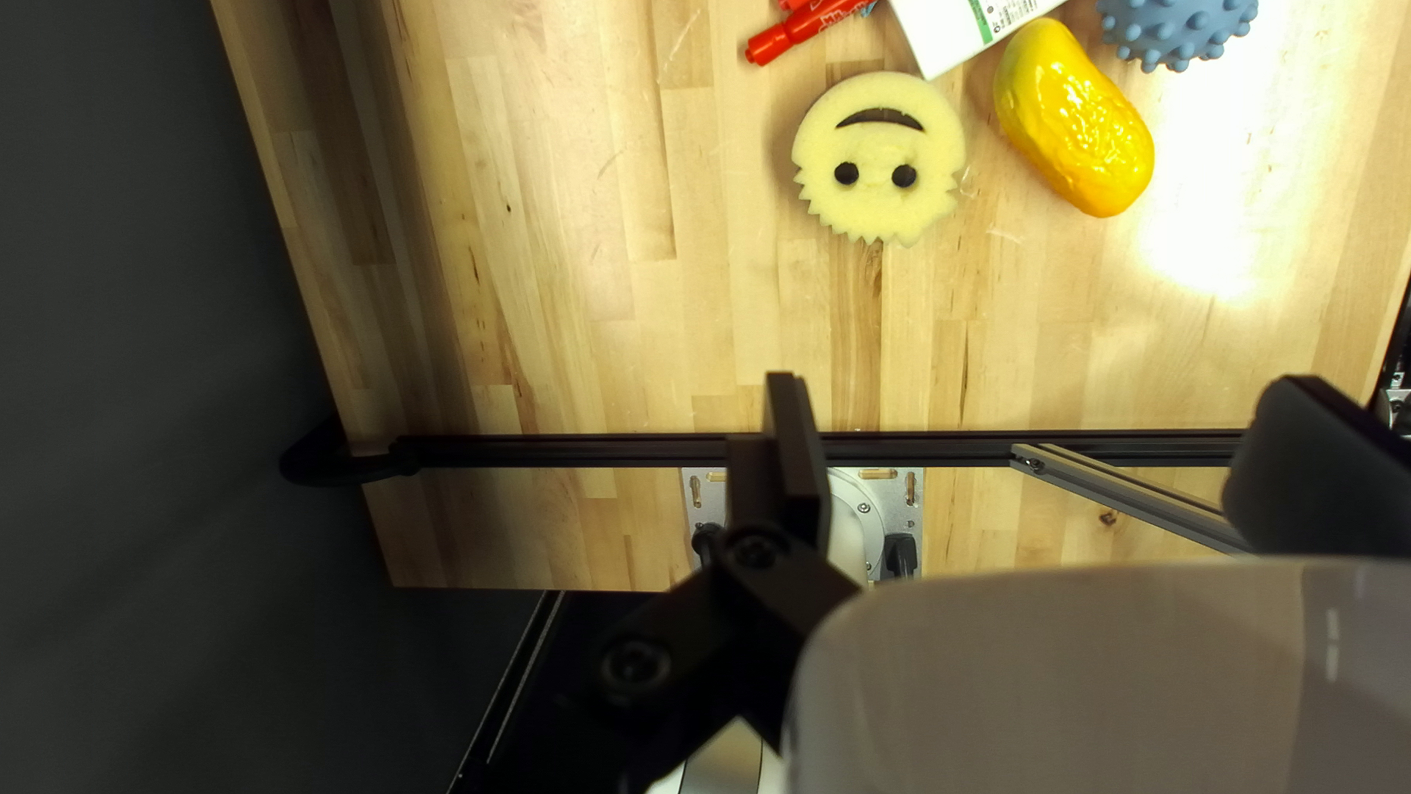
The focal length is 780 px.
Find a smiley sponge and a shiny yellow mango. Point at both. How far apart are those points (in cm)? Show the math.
Smiley sponge: at (879, 142), depth ≈ 46.6 cm
Shiny yellow mango: at (1075, 128), depth ≈ 43.6 cm
Difference in the image plane ≈ 10.3 cm
Depth difference = 46.6 - 43.6 = 3.0 cm
Total distance = sqrt(difference in the image plane^2 + depth difference^2) = sqrt(10.3^2 + 3.0^2) = 10.7 cm
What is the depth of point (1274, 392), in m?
0.14
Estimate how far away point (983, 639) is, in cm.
7.2
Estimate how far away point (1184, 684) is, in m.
0.07
